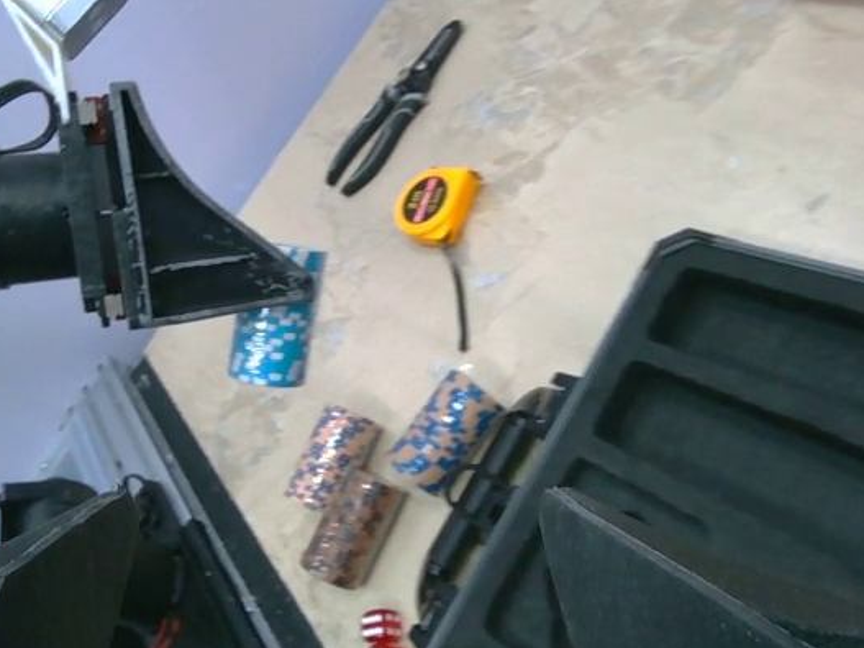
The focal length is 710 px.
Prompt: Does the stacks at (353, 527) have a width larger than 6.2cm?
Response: no

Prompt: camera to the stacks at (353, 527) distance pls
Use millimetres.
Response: 427mm

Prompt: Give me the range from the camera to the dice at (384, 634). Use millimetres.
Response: 406mm

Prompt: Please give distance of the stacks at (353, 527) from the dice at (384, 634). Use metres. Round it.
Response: 0.06m

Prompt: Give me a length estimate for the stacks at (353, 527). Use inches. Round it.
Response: 3in

